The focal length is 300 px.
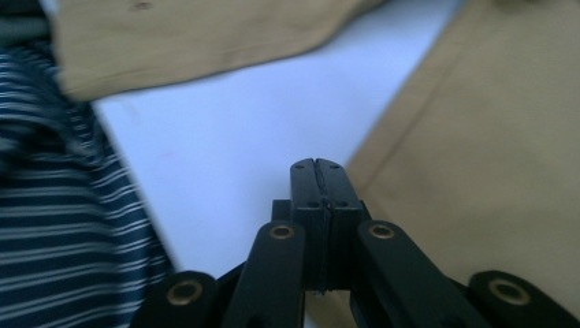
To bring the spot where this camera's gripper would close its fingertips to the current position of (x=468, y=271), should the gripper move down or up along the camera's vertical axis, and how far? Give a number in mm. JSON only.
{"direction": "down", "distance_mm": 27}

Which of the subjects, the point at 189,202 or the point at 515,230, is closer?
the point at 515,230

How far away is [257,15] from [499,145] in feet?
0.404

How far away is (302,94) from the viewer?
13.2 cm

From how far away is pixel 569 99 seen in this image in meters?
0.120

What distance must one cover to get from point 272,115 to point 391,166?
0.054 m

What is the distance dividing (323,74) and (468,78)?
0.203ft

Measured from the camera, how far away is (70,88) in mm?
147

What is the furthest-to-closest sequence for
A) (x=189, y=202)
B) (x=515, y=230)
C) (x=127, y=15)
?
(x=127, y=15) → (x=189, y=202) → (x=515, y=230)

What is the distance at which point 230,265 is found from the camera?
0.112 metres

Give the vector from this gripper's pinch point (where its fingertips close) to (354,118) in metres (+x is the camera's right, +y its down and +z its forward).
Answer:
(0.019, -0.026, 0.015)

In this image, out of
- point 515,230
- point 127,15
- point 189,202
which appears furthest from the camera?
point 127,15

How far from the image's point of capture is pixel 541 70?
0.407 ft

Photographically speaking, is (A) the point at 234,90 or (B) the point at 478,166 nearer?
(B) the point at 478,166

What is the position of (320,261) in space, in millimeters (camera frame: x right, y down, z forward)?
(8, 24, 73)

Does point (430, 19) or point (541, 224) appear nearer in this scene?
point (541, 224)

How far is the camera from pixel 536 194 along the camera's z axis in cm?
10.9

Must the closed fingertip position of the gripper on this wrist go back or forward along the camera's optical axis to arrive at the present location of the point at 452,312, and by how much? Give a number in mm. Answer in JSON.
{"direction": "back", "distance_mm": 67}

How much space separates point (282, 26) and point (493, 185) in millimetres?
114

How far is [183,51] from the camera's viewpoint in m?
0.145

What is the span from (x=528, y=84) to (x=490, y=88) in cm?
1.5

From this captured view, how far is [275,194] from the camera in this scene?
121 millimetres

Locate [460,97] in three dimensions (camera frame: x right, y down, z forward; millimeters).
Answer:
(72, -28, 125)

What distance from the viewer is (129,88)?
0.468 ft

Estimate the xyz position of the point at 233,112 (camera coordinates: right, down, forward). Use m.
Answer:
(-0.025, -0.023, 0.133)

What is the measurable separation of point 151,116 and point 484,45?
0.501ft

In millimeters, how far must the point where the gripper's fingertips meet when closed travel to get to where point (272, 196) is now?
19
